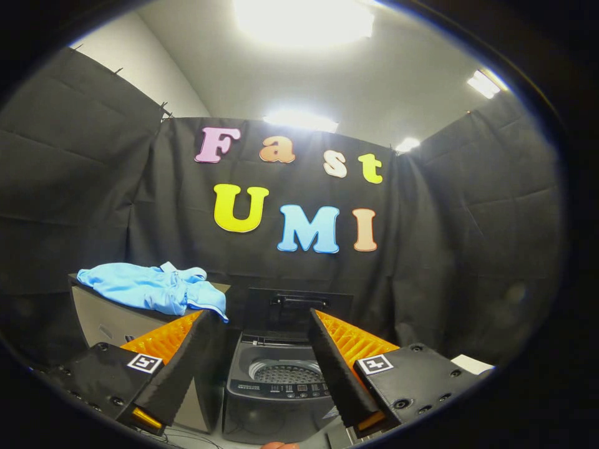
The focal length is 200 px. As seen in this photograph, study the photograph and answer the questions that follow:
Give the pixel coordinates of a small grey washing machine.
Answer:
(279, 390)

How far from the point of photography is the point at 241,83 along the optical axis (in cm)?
170.0

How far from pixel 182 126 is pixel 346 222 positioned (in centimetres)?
133.7

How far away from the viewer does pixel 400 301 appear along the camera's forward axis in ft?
3.247

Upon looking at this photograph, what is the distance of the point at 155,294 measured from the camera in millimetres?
285

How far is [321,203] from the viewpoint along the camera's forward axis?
120.4cm

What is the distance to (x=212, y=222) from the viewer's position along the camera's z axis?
105.7 cm

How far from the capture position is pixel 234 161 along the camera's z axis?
1.157m

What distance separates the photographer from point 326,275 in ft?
3.680

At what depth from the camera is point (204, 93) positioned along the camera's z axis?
1.812 m

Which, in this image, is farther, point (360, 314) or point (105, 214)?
point (360, 314)

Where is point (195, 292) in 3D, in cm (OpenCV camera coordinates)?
(-23.0, 18.1, 38.8)

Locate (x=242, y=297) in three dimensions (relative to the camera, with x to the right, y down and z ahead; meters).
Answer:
(-0.302, 0.463, 1.010)

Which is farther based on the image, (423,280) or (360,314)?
(360,314)

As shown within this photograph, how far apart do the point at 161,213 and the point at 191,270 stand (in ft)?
2.109

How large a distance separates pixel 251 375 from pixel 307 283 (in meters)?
0.681

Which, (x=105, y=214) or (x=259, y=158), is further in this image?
(x=259, y=158)

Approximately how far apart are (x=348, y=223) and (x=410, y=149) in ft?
2.787
